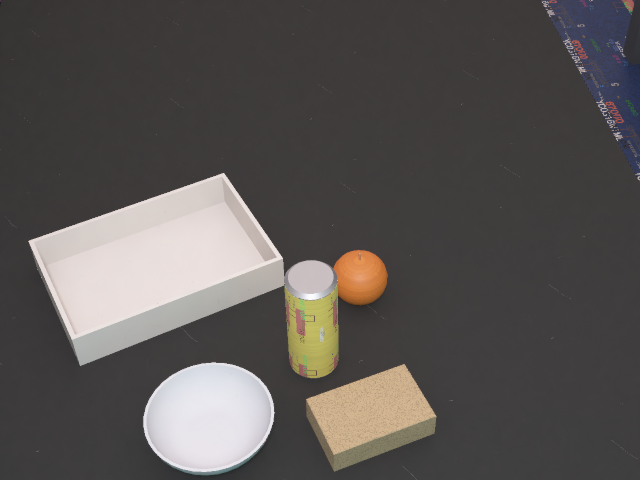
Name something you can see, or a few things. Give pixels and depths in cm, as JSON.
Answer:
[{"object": "bowl", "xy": [209, 418], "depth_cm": 101.0}, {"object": "tray", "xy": [155, 266], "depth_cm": 116.4}]

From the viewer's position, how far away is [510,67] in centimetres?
143.6

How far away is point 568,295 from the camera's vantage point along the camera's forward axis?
1.123 m

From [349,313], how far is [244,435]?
0.645ft

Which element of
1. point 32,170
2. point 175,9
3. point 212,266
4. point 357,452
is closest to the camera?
point 357,452

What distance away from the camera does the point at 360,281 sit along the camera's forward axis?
1.079 m

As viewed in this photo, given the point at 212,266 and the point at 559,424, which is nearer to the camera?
the point at 559,424

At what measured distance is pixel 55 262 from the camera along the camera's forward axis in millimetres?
1172

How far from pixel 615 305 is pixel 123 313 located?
0.556 m

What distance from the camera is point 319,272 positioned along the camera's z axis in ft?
3.193

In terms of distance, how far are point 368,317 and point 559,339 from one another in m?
0.211

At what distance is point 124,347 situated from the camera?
1.080m

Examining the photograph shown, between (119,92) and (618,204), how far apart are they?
70.5cm

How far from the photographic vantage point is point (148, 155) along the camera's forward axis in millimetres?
1312

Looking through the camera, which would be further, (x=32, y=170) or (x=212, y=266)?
(x=32, y=170)

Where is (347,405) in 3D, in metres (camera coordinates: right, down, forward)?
(0.027, 0.165, 0.984)

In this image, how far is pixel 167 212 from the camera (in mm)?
1207

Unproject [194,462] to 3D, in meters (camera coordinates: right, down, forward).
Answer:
(-0.124, 0.220, 0.972)
